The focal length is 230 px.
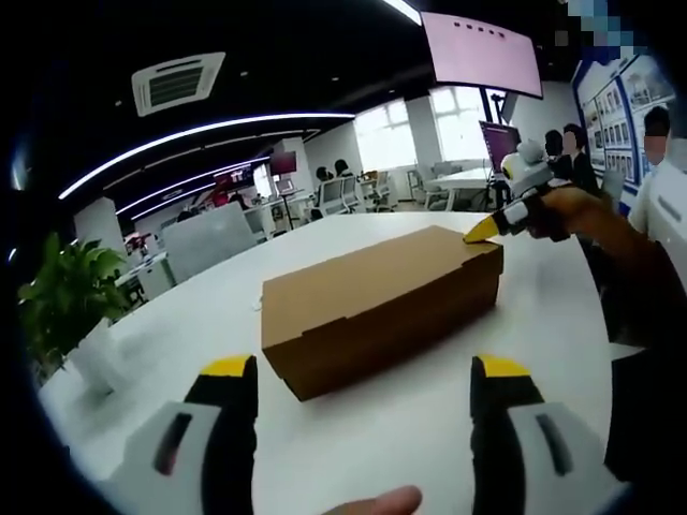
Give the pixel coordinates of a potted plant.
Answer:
(64, 300)

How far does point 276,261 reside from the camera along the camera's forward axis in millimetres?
669

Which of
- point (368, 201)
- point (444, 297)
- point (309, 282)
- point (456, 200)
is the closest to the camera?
point (444, 297)

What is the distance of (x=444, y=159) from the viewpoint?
14.346ft

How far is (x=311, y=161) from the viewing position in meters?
6.679

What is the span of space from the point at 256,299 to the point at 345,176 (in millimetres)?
3106

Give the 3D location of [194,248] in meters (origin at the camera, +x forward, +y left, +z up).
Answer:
(0.846, 0.762, 0.054)

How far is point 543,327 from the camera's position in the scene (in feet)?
0.680

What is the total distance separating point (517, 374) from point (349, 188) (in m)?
3.488

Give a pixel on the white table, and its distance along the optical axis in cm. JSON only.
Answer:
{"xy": [537, 322], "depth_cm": 21.9}

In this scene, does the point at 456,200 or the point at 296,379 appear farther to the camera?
the point at 456,200

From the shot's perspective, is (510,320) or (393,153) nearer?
(510,320)

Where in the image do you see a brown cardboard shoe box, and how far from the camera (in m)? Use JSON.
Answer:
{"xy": [381, 306], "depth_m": 0.202}

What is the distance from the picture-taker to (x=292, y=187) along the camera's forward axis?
3609mm

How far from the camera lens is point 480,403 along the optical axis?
71 mm

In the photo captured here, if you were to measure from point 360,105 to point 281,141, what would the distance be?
2.564m

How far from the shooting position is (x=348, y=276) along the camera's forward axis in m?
0.265

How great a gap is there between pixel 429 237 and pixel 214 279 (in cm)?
68.2

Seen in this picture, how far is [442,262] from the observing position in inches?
9.77

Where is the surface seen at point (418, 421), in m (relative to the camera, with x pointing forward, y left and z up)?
(0.161, -0.054, -0.146)
